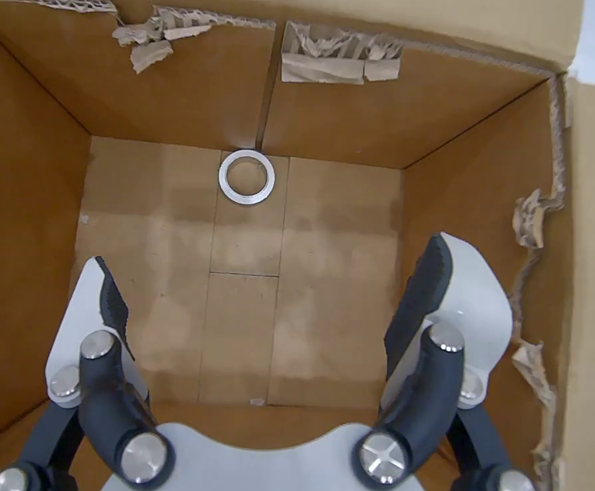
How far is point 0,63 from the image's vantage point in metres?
0.16

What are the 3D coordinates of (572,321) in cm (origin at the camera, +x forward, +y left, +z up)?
(15.0, -12.5, -3.5)

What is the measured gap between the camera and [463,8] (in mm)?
146

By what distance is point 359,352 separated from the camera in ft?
0.97

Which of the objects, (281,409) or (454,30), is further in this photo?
(281,409)

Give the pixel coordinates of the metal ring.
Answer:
(245, 177)

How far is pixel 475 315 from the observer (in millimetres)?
83

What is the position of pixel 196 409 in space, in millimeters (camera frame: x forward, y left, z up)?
(268, 82, -135)

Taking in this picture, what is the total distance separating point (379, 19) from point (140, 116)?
0.583 feet

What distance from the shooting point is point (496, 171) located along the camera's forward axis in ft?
0.65

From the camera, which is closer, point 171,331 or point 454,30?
point 454,30

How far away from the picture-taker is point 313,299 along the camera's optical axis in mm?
293

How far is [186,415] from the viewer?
10.18 inches

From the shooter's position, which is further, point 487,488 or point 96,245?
point 96,245

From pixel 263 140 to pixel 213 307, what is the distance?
0.15m

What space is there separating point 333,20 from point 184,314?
24.0 centimetres

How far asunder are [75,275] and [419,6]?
302mm

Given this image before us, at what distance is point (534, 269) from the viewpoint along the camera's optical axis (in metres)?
0.17
